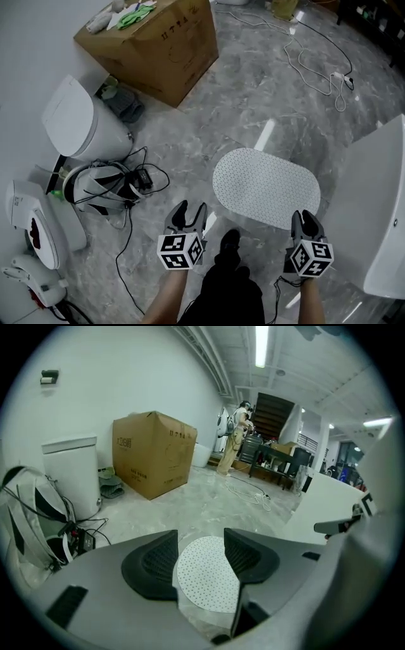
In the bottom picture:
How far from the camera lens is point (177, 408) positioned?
4.918 feet

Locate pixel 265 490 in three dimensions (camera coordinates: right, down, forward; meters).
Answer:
(1.155, 0.100, 1.554)

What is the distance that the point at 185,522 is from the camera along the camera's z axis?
1.956ft

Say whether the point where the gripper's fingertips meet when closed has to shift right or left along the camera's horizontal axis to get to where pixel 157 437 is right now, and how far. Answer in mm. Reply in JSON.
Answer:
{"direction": "left", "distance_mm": 294}

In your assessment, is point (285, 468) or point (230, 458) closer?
point (230, 458)

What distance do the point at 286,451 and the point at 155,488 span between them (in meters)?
3.152

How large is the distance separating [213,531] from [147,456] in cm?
67.2

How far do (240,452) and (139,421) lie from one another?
2813 mm

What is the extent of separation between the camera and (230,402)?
3.244 metres

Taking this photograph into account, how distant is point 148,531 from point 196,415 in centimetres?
257.5

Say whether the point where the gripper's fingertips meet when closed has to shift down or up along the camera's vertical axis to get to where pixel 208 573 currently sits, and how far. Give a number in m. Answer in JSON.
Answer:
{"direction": "down", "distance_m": 0.329}

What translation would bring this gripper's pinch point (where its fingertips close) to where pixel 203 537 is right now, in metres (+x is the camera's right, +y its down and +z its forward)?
(0.004, 0.248, 0.400)

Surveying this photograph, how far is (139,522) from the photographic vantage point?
0.497 metres

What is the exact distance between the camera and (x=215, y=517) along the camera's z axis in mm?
700

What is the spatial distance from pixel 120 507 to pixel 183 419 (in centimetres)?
195.6

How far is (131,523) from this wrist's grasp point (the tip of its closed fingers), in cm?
58.5

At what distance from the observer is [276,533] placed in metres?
0.609

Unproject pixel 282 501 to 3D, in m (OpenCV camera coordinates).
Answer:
(1.324, 0.265, 1.275)

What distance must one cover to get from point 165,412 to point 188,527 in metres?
1.731

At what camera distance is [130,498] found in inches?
26.03

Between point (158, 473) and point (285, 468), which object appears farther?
point (285, 468)

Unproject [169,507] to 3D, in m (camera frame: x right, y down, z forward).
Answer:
(-0.238, 0.171, 0.696)

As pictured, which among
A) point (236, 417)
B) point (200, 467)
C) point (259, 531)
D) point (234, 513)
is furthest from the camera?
point (200, 467)

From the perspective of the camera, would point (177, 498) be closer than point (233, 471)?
Yes

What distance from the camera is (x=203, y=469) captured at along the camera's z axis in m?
1.966

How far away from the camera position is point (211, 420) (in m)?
2.880

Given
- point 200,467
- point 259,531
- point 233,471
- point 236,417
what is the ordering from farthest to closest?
1. point 233,471
2. point 200,467
3. point 236,417
4. point 259,531
